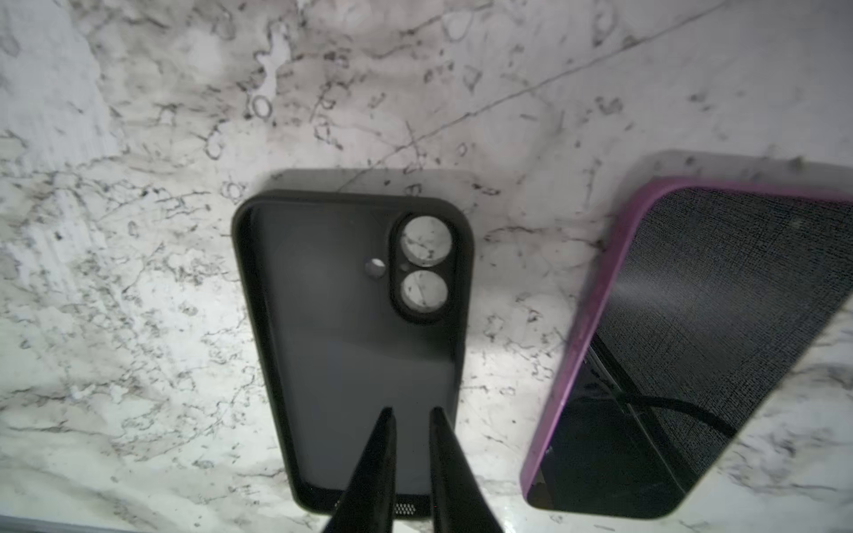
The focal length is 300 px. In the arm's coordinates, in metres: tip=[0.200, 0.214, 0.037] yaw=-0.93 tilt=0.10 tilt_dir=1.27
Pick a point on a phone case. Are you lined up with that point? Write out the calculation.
Phone case: at (351, 360)
Where the gripper would land: (414, 368)
Gap right in the image ≈ -0.025 m
Gap up in the image ≈ 0.002 m
Image right, in the arm's axes = (cos(yaw), sin(yaw)) = (cos(-0.93), sin(-0.93)) = (0.598, -0.802)
Image up, in the arm's axes = (-sin(yaw), cos(yaw)) = (0.802, 0.598)
Move = gap right * image right + gap up * image up = -0.025 * (0.598, -0.802) + 0.002 * (0.802, 0.598) = (-0.013, 0.021) m
Goal = tip + move = (0.200, 0.214) + (-0.013, 0.021) = (0.187, 0.235) m
Length of the move = sqrt((-0.013)^2 + 0.021^2) = 0.025 m
Lined up (within 0.02 m)? 0.025 >= 0.02, so no
